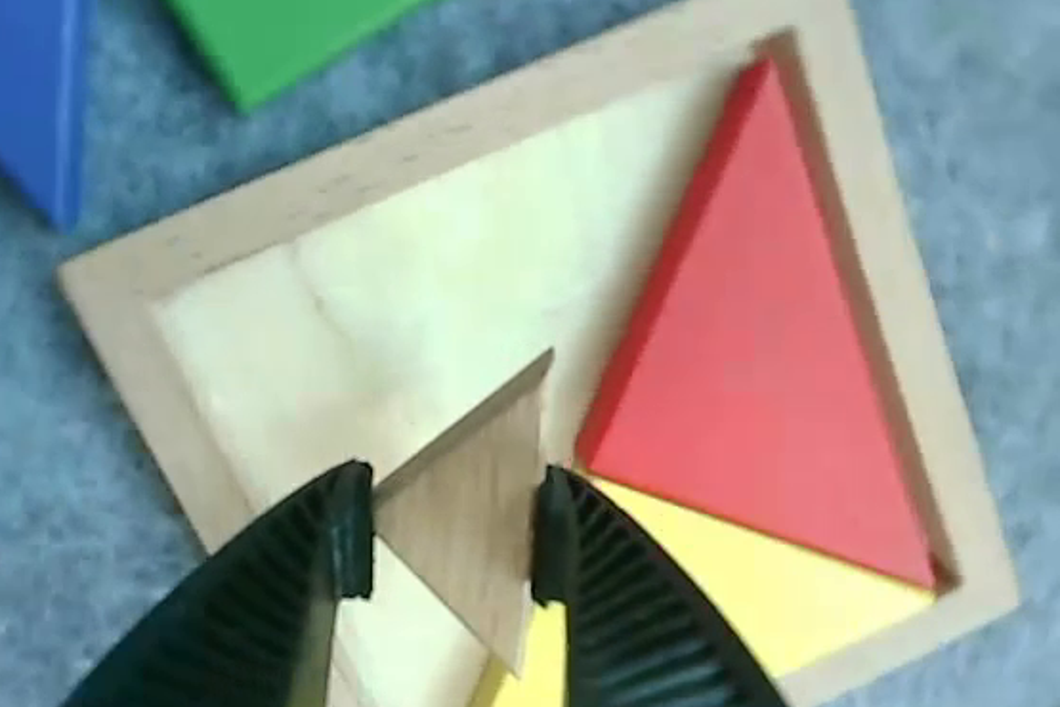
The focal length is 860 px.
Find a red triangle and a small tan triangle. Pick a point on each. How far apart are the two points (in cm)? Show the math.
Red triangle: pixel (736, 407), depth: about 13.5 cm
Small tan triangle: pixel (455, 507), depth: about 10.9 cm
Offset across the image: about 4.5 cm
Depth offset = 13.5 - 10.9 = 2.6 cm
Total distance = sqrt(offset across the image^2 + depth offset^2) = sqrt(4.5^2 + 2.6^2) = 5.2 cm
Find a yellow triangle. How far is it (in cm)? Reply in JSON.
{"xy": [799, 606], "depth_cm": 14.4}
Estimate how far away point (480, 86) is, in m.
0.12
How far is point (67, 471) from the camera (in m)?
0.13
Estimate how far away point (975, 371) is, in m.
0.15
